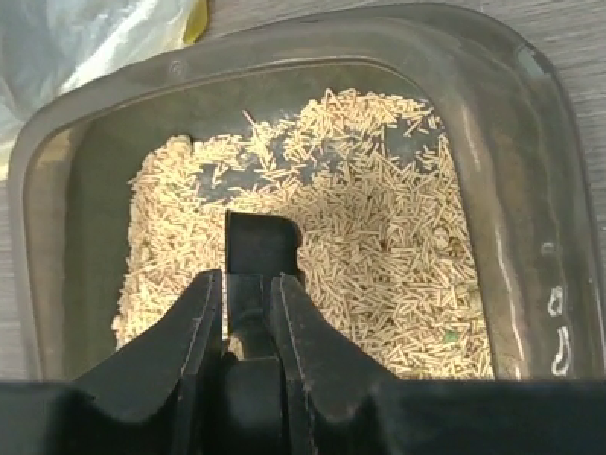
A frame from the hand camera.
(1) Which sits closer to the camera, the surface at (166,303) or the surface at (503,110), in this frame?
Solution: surface at (503,110)
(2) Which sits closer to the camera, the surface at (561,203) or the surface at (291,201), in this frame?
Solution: surface at (561,203)
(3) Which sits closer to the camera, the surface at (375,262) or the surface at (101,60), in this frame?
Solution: surface at (375,262)
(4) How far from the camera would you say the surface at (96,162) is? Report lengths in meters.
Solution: 0.330
